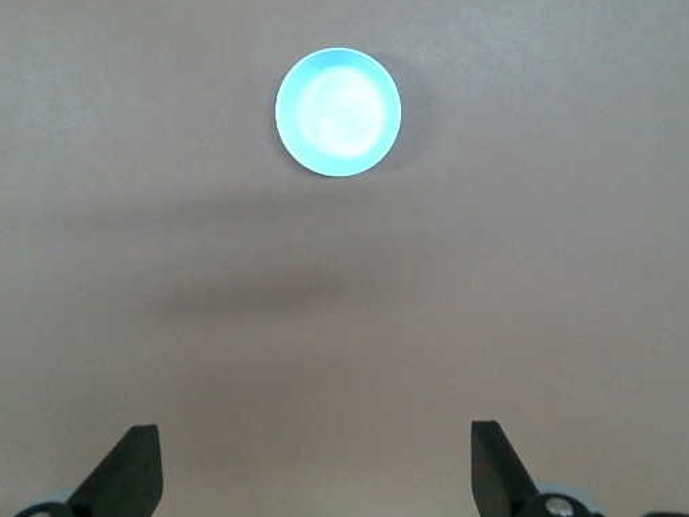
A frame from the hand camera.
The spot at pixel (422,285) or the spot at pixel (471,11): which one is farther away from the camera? the spot at pixel (422,285)
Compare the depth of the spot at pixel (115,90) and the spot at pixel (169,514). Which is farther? the spot at pixel (169,514)
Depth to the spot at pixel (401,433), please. 62.6 cm
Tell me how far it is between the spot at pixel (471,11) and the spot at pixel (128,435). 49.1 cm
